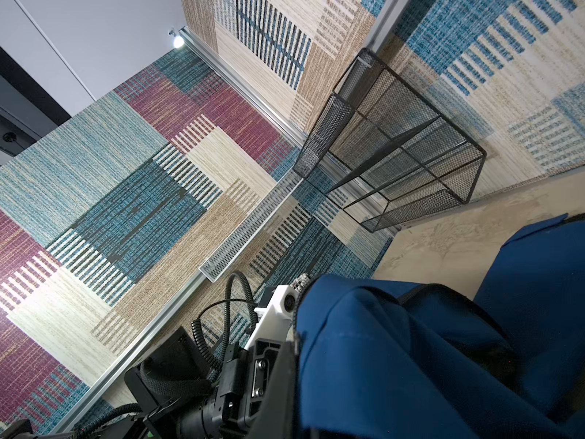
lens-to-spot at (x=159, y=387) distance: 244 millimeters
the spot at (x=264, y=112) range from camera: 842 millimeters
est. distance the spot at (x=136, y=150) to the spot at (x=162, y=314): 442 millimeters
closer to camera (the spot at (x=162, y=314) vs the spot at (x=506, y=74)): the spot at (x=506, y=74)
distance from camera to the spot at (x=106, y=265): 657 millimeters
